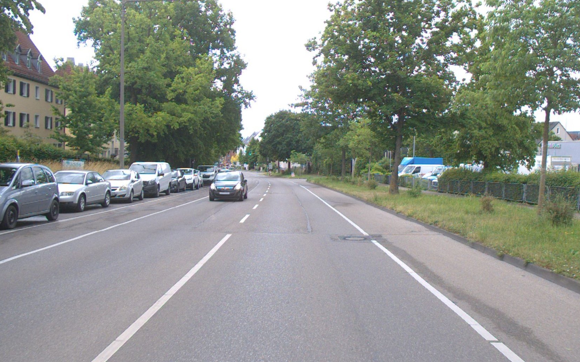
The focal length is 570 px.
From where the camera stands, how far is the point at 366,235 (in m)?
14.0

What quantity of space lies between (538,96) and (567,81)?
960 millimetres

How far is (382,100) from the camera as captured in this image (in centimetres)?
2779

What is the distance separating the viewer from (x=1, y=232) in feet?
45.9

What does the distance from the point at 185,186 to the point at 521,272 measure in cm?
3382

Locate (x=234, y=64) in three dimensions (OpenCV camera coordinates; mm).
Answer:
(-6669, -13409, 68667)

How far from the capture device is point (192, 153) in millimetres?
62174

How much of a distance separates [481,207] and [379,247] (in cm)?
650

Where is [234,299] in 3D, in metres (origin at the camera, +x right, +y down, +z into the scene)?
(-0.66, 1.36, 6.88)

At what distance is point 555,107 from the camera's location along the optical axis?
12374mm

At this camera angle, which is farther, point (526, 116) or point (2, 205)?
point (526, 116)

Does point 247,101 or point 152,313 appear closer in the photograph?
point 152,313

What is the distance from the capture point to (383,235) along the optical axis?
45.5 feet

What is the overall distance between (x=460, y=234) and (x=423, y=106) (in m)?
15.9

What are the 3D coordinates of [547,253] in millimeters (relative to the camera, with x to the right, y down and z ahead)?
(4205, 1128, 9132)

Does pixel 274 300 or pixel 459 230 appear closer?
pixel 274 300

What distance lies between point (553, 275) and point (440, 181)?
1307 inches

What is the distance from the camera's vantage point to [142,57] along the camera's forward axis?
162ft

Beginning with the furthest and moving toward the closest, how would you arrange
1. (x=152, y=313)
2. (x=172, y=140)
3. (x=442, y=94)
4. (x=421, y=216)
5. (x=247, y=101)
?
(x=247, y=101), (x=172, y=140), (x=442, y=94), (x=421, y=216), (x=152, y=313)

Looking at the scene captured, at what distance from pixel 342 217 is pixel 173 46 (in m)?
40.0

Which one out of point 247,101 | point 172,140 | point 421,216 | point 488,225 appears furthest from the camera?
point 247,101

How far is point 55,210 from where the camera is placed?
17113mm

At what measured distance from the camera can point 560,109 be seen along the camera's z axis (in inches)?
483
